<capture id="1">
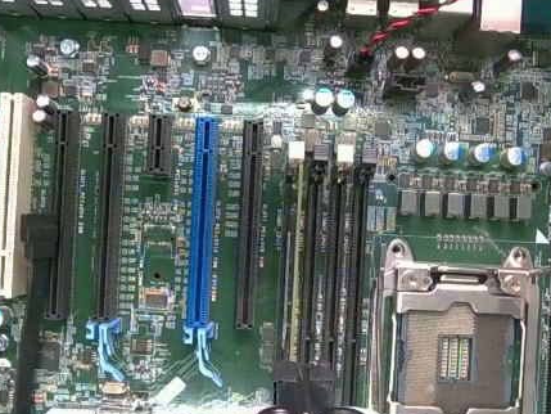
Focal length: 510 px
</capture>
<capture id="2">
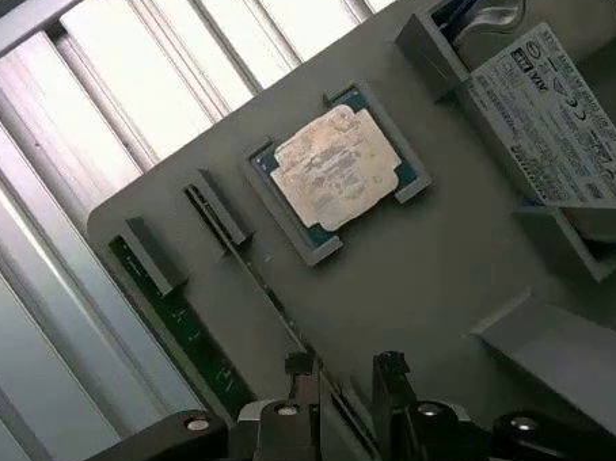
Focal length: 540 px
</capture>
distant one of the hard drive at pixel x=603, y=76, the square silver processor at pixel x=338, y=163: square silver processor
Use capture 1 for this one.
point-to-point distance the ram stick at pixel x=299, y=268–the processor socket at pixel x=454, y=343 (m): 0.078
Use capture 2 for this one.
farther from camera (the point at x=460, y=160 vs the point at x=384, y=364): point at x=460, y=160
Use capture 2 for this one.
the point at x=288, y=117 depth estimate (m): 0.236
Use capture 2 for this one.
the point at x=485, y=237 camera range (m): 0.239
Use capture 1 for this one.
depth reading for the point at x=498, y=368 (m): 0.226
